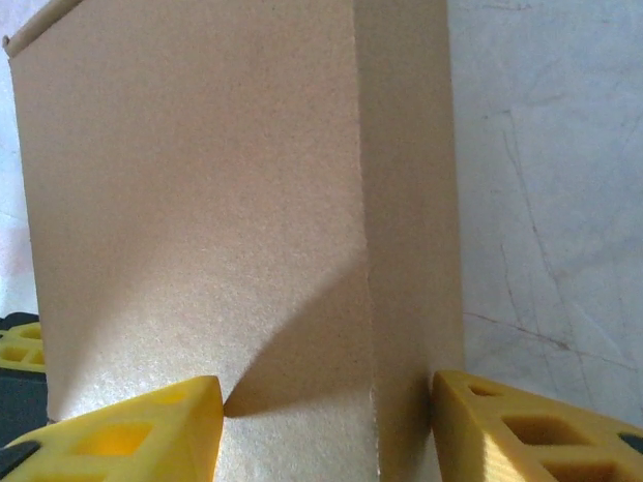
Input: How far off is the spot at pixel (312, 212) from whoever took this picture? Tell me briefly.
Output: 8 cm.
Input: Find the depth of the spot at pixel (454, 39). Tell me briefly.
Output: Approximately 11 cm.
Input: 5 cm — is the spot at pixel (215, 92) closer than that to the camera? Reply YES or NO.
Output: NO
Input: Can you tell how far the spot at pixel (567, 166) is from the camera? Tell me briefly.
Output: 9 cm.
Input: In this picture, how far from the camera is the spot at pixel (509, 433)? Tell me briefly.
Output: 6 cm from the camera.
Input: How far apart are the spot at pixel (509, 433) and the spot at pixel (215, 92) in real space, point to point? Tell me briefly.
Output: I get 9 cm.
